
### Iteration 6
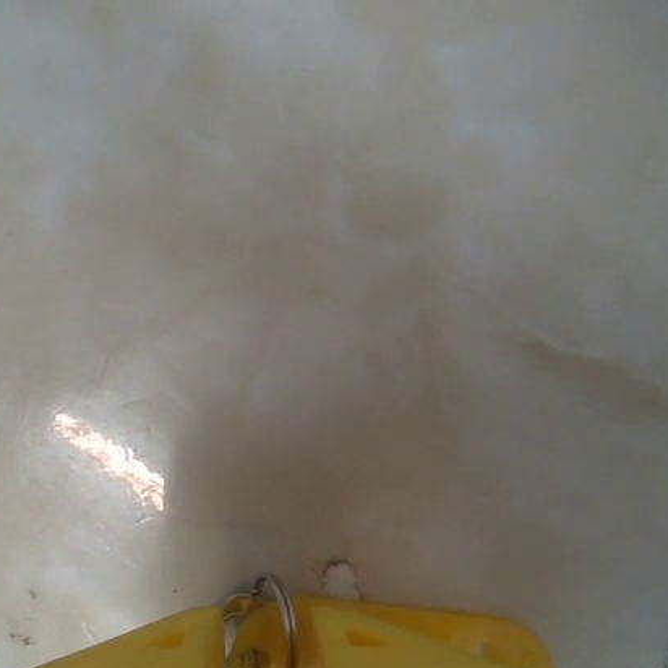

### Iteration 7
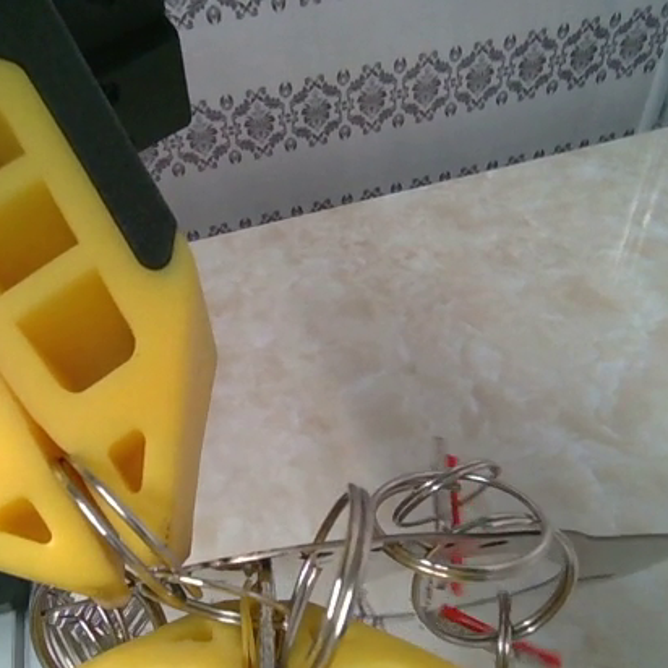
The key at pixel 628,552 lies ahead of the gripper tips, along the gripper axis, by 20.9 cm.

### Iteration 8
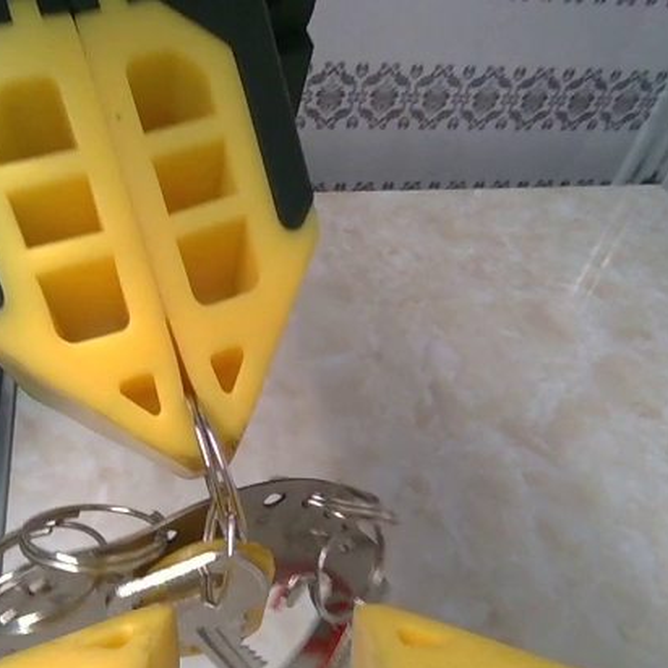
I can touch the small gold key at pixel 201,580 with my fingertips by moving 1.0 cm to the left, 0.1 cm up and 1.0 cm forward.
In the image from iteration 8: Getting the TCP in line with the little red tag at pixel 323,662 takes 3.3 cm to the right and 20.4 cm down.
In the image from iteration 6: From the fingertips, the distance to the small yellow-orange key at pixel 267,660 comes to 0.5 cm.
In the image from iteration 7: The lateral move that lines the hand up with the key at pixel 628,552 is 20.4 cm to the right.
